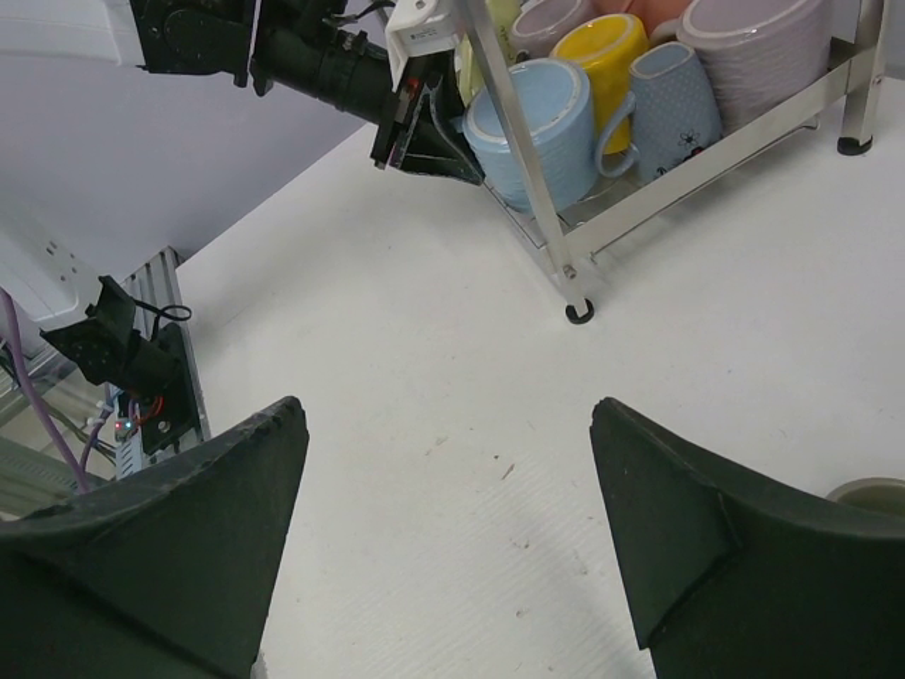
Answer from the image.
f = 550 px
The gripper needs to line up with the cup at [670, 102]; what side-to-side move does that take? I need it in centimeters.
right 15.6 cm
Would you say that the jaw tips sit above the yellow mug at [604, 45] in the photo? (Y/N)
N
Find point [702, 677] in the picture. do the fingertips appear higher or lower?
higher
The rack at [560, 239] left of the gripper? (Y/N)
N
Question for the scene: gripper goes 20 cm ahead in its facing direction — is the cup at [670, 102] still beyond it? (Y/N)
Y
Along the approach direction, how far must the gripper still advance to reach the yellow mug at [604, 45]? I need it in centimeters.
38.7 cm
